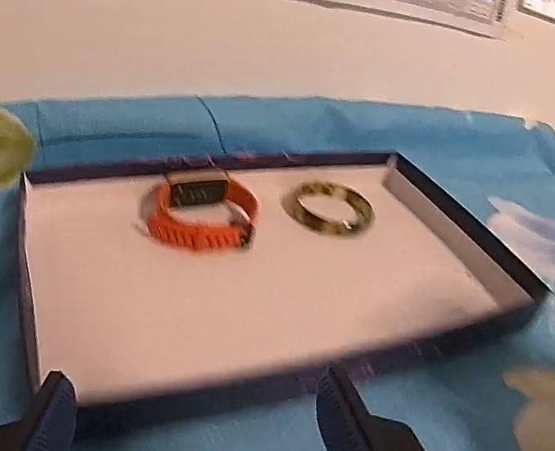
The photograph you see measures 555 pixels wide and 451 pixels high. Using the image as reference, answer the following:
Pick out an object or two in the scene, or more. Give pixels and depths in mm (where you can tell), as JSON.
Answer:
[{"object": "mottled bangle", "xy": [328, 211]}, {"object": "orange watch", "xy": [196, 215]}, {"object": "shallow tray", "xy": [466, 246], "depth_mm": 352}]

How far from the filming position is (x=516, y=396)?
0.25 m

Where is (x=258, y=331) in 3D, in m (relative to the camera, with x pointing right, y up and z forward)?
(-0.009, -0.054, 0.255)

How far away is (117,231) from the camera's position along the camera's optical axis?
0.30 meters

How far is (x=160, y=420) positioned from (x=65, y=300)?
9.3 centimetres

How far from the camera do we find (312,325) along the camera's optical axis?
26.7 cm

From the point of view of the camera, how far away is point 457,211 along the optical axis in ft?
1.19

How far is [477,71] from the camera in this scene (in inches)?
21.26

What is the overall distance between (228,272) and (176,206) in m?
0.07

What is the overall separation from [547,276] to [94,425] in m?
0.35

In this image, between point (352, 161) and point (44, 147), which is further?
point (352, 161)

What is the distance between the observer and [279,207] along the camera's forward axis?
362 millimetres

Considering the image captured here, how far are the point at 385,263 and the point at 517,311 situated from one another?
0.10 meters

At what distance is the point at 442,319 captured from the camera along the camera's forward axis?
0.29 meters

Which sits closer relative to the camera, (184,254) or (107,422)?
(107,422)

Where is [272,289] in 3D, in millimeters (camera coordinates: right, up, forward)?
(-3, -36, 286)

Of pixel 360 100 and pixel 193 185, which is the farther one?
pixel 360 100

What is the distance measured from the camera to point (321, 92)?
46.9 cm
